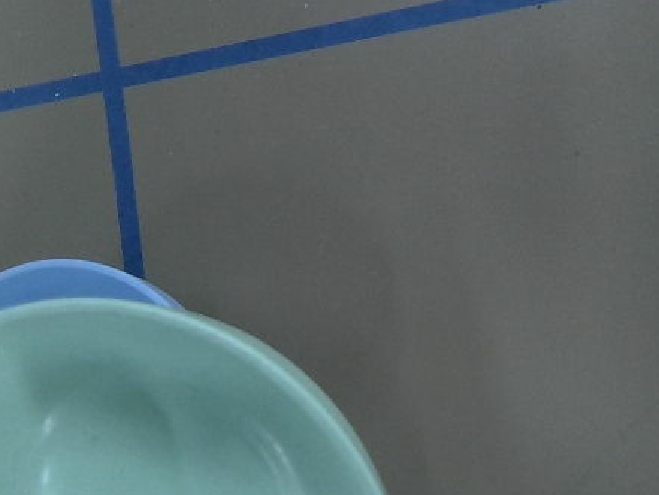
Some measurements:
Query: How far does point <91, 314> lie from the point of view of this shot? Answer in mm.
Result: 186mm
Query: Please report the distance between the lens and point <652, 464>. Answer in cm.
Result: 28cm
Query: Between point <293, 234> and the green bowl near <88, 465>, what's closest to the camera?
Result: the green bowl near <88, 465>
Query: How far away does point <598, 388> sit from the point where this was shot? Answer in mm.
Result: 288mm
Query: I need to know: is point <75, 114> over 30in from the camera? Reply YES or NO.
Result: NO
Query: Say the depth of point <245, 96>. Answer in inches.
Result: 12in
